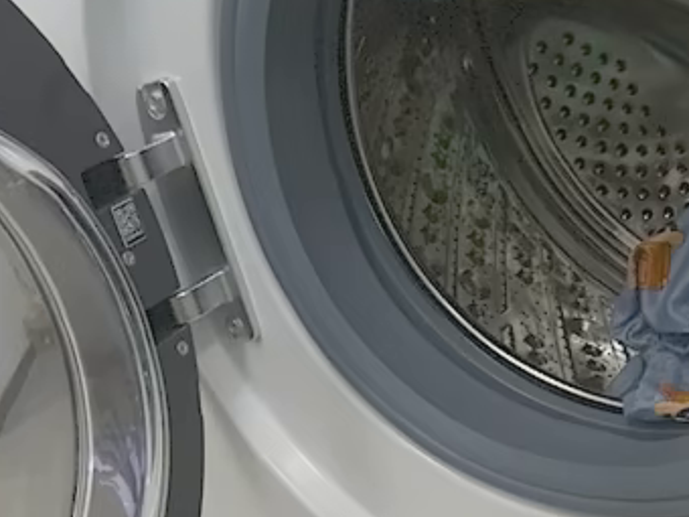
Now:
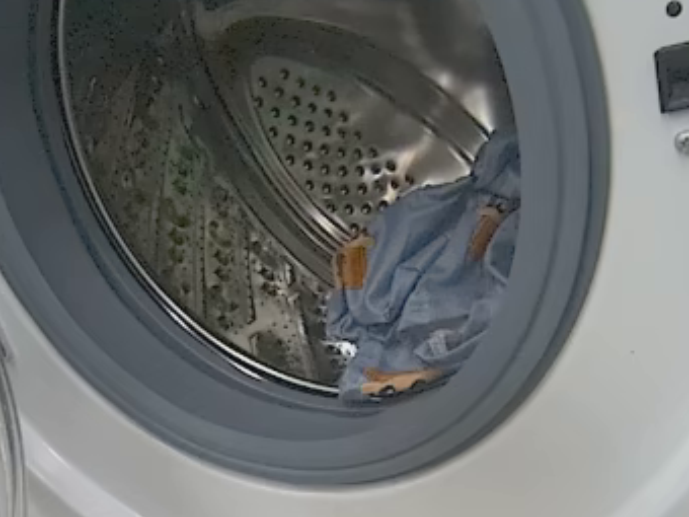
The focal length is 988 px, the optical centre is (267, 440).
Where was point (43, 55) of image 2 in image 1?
[332, 7]
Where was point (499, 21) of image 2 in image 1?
out of view
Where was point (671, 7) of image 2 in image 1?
out of view
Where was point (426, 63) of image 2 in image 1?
out of view
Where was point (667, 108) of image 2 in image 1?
out of view
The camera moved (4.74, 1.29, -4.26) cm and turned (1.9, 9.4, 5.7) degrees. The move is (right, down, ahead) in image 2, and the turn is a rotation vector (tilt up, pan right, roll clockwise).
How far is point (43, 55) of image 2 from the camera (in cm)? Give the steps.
In image 1: (332, 7)
Lens distortion: small
With the camera's turn undone = (332, 7) rotated by (-1.9, -9.4, -5.7) degrees = (128, 47)
Disparity in x = 128 - 43 = 85 px
Pixels from centre = 128 - 267 = -139 px
Depth = (focal length × move right - pixels from centre × move ahead) / disparity = (988 × 4.74 - (-139) × (-4.26)) / 85 = (4683.12 - 592.14) / 85 = 4090.98 / 85 = 48.1 cm
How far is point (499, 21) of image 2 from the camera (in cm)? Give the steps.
In image 1: out of view, so can't triangulate
Depth by eye ≈ 32.4 cm
